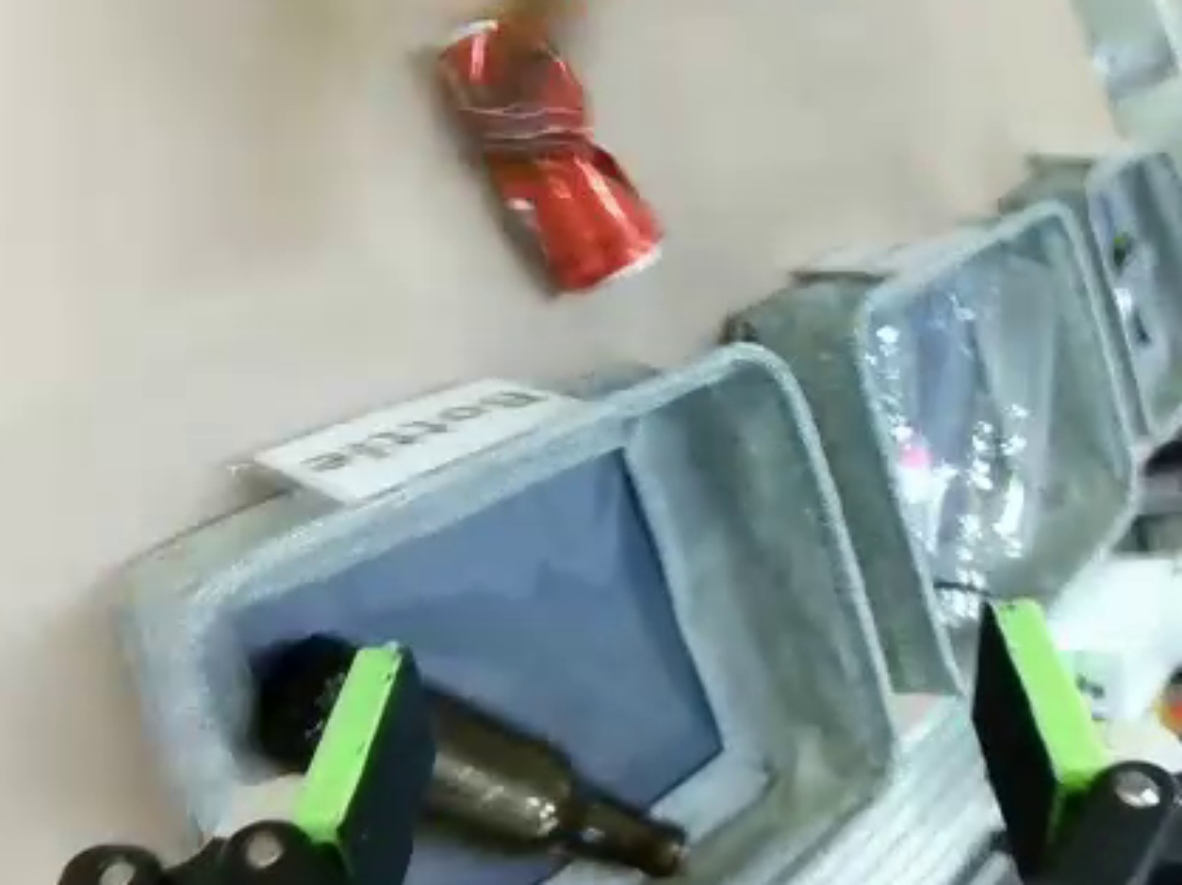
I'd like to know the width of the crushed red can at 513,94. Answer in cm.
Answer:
5.0 centimeters
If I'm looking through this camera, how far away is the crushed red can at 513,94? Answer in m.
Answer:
0.425 meters
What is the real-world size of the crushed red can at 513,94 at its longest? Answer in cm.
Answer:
12.7 centimeters
